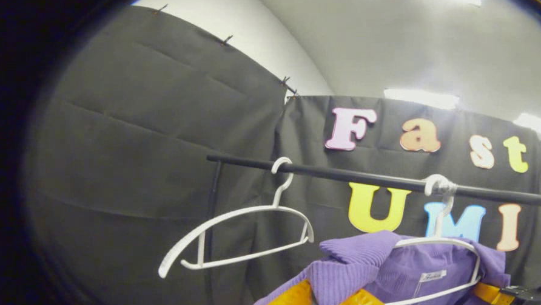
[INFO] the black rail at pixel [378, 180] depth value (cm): 23
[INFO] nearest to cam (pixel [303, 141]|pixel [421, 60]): pixel [303, 141]
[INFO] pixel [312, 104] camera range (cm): 132
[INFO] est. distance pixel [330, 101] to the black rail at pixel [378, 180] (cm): 116
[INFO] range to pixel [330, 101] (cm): 127
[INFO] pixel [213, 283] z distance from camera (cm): 72
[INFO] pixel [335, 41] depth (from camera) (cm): 207
